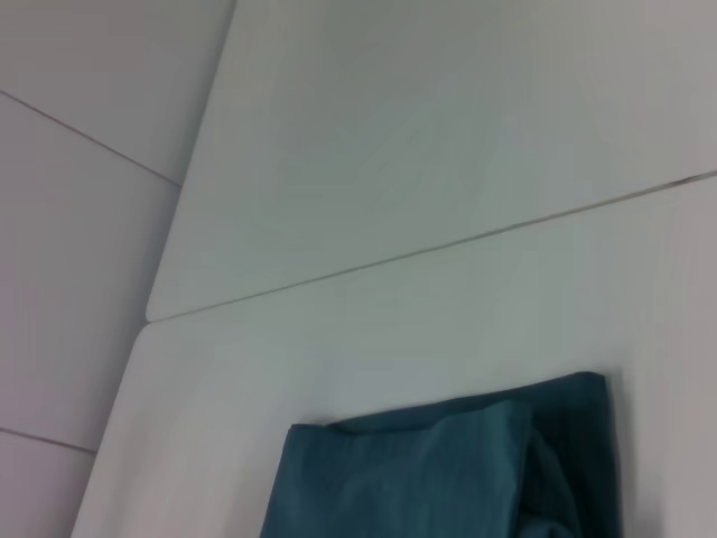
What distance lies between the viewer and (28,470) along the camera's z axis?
2.661 ft

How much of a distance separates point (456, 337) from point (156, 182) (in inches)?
24.79

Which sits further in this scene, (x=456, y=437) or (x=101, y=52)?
(x=101, y=52)

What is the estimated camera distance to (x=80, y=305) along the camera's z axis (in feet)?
2.84

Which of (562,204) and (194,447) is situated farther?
(194,447)

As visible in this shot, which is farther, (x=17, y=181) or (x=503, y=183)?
(x=17, y=181)

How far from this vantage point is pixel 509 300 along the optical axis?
1.462ft

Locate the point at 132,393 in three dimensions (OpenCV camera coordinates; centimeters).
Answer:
(-27.7, 14.5, 81.5)

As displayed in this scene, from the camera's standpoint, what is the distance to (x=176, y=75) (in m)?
0.98

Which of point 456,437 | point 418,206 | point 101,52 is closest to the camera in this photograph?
point 456,437

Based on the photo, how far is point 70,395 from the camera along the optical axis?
0.85 metres

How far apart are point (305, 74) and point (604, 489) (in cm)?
60.2

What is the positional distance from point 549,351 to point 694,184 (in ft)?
0.41

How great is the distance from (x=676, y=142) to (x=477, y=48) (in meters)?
0.23

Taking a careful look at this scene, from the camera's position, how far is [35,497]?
813 millimetres

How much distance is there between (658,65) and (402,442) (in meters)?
0.30

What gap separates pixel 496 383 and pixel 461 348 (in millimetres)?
42

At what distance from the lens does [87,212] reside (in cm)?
88.4

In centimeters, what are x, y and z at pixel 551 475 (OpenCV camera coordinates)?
(9.6, 10.5, 35.2)

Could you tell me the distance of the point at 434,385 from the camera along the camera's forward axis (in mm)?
465

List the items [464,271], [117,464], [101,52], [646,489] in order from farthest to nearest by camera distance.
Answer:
[101,52]
[117,464]
[464,271]
[646,489]

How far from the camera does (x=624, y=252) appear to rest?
0.40 metres

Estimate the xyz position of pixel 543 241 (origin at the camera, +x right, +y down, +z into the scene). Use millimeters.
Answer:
(117, -20, 444)
